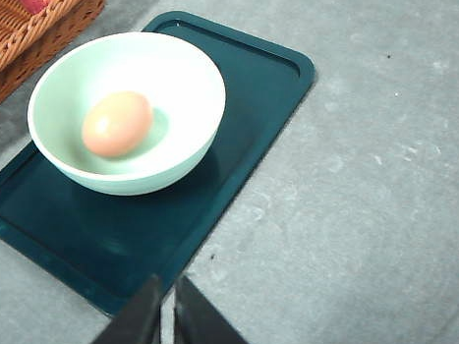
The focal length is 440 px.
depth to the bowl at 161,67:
34.2 cm.
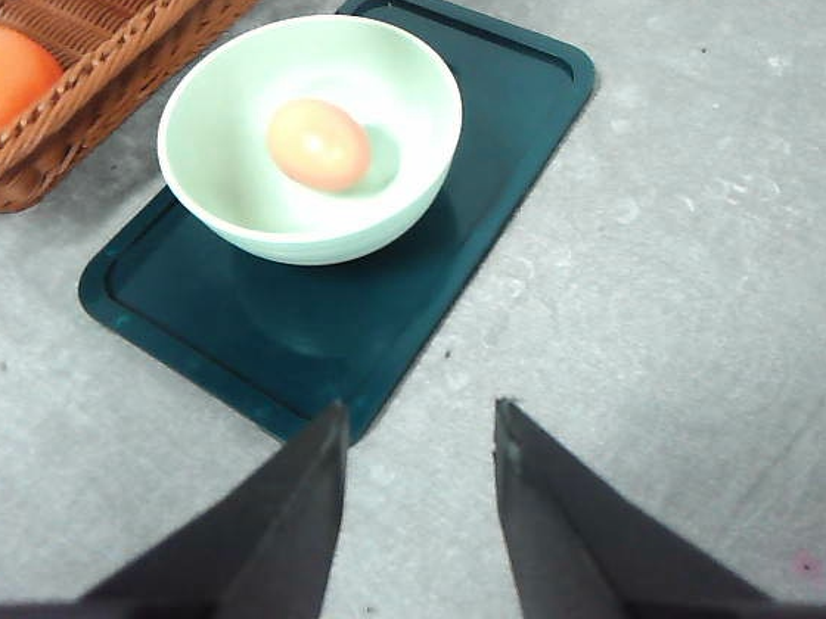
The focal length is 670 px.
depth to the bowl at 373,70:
33.4 cm.
